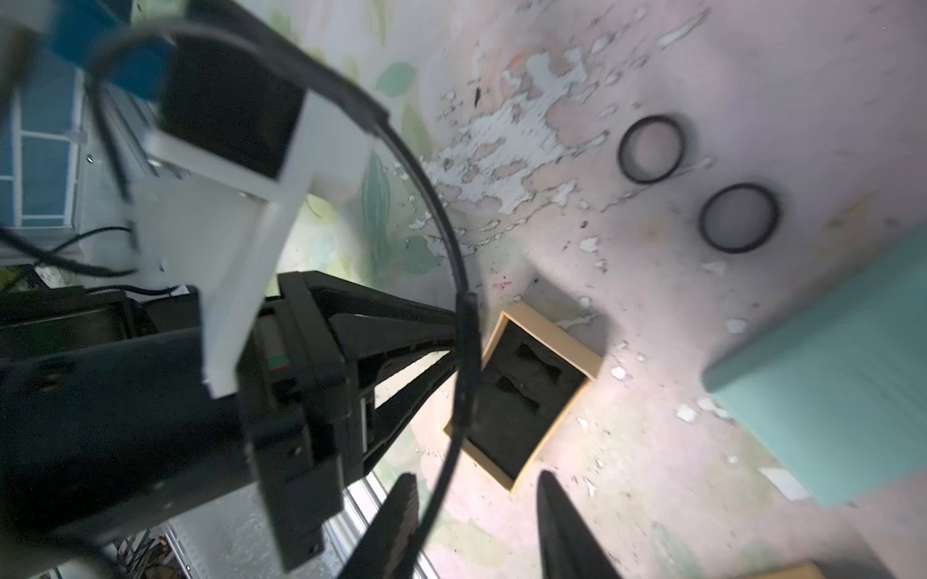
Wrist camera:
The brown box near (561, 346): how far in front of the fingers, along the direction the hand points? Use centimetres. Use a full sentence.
Only counting the approach direction, the brown box near (561, 346) is forward of the fingertip plane by 6.2 centimetres.
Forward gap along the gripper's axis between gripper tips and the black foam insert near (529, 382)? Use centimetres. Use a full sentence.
Projected onto the approach axis, the distance from the fingertips to the black foam insert near (529, 382) comes to 6.3 centimetres.
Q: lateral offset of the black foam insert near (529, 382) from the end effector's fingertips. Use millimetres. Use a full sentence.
Taken left-right from the claw, the black foam insert near (529, 382) is located 29 millimetres to the right.
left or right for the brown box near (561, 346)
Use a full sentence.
With the gripper as reference, the brown box near (561, 346) sits to the right.
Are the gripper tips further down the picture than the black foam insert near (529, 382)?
Yes.
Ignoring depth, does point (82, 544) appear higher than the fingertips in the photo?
No.
